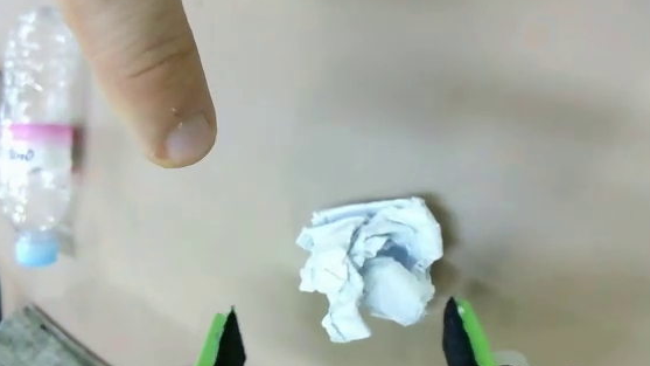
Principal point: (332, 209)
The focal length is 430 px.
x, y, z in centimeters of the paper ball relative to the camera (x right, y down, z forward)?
1.4, 1.9, 14.9
